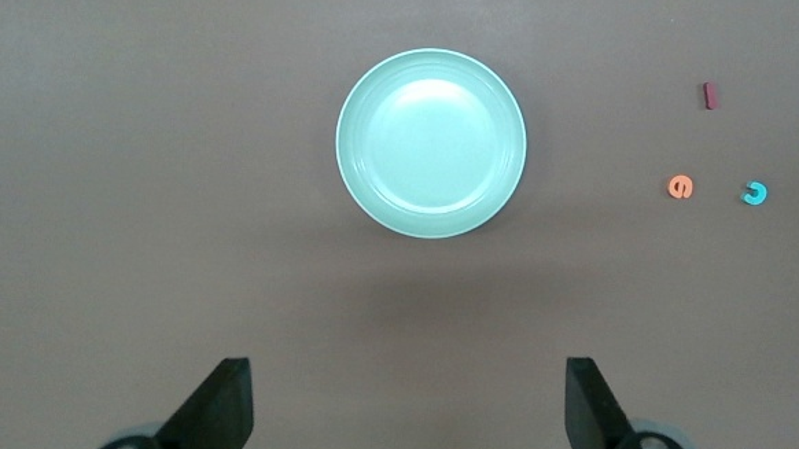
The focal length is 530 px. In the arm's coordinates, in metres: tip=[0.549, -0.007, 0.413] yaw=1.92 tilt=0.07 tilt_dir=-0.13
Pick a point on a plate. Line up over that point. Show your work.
Plate: at (431, 144)
Spot straight below the gripper: (447, 166)
Gap right in the image ≈ -0.017 m
Gap up in the image ≈ 0.023 m
Image right, in the arm's axes = (cos(yaw), sin(yaw)) = (cos(1.92), sin(1.92)) = (-0.342, 0.940)
Image up, in the arm's axes = (-sin(yaw), cos(yaw)) = (-0.940, -0.342)
Move = gap right * image right + gap up * image up = -0.017 * (-0.342, 0.940) + 0.023 * (-0.940, -0.342) = (-0.016, -0.024) m
Goal = tip + move = (0.549, -0.007) + (-0.016, -0.024) = (0.533, -0.031) m
Distance to move = sqrt((-0.016)^2 + (-0.024)^2) = 0.029 m
Lined up before the move (within 0.02 m)? 0.029 >= 0.02, so no
